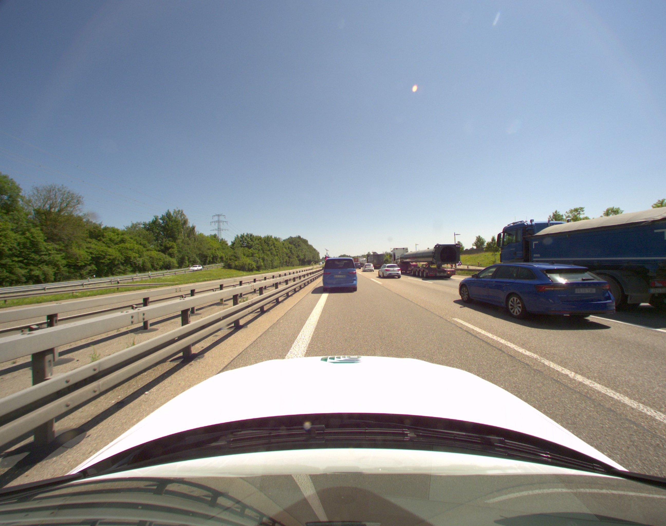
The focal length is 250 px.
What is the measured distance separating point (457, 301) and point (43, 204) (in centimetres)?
5457

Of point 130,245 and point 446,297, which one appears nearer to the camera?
point 446,297

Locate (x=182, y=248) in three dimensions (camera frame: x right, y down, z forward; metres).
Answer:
(-47.02, -3.88, 75.34)

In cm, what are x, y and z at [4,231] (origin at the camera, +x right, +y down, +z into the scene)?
(-3860, -350, 2889)

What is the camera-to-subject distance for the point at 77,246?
39.2 metres

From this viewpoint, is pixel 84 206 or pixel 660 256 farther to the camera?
pixel 84 206

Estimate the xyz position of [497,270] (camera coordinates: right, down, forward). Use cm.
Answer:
(500, 27, 782)

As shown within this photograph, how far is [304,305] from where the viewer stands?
9126 mm

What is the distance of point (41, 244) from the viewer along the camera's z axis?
32892mm

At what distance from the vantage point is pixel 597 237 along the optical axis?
7.72m

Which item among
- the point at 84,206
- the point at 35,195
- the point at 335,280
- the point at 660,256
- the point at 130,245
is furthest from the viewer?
the point at 130,245

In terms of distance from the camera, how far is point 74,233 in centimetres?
3849

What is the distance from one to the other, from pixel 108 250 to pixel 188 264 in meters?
32.5

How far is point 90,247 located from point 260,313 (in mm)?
50636

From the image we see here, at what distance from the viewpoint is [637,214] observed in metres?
7.03

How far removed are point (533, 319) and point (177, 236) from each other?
8195 cm

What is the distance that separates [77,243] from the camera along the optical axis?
3906 cm

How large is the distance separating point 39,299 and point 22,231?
21334 mm

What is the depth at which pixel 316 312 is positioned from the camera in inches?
303

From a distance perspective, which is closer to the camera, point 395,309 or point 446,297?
point 395,309

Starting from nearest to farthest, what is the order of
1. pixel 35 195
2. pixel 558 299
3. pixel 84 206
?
pixel 558 299, pixel 35 195, pixel 84 206

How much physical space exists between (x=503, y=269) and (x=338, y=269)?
7416 mm

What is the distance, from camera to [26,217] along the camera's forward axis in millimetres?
31638
